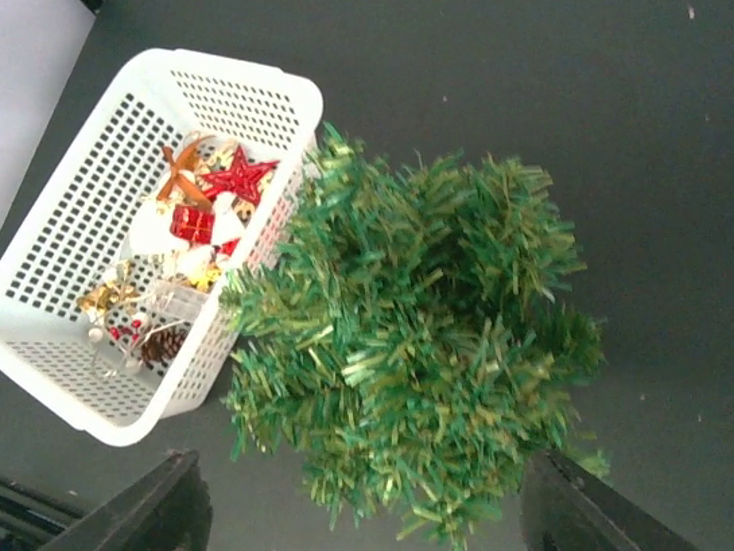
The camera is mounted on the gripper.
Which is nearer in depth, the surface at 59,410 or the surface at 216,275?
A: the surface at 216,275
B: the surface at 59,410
B
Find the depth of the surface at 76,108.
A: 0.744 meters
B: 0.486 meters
A
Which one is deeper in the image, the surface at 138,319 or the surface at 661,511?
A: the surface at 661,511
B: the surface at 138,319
B
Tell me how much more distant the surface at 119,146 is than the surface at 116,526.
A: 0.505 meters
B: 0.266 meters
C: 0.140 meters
A
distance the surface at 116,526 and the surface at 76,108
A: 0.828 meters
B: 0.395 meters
A
